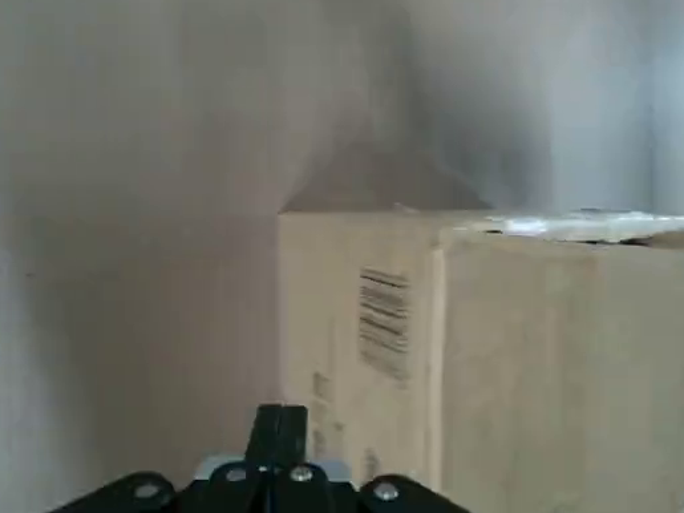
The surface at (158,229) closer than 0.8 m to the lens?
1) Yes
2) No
1
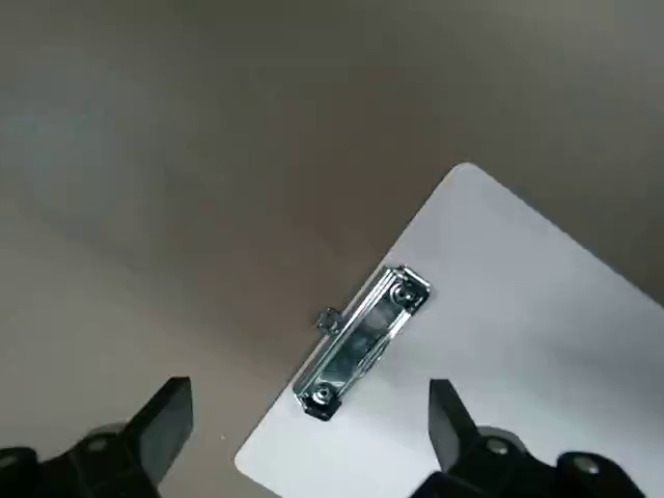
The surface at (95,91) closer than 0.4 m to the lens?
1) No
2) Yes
2
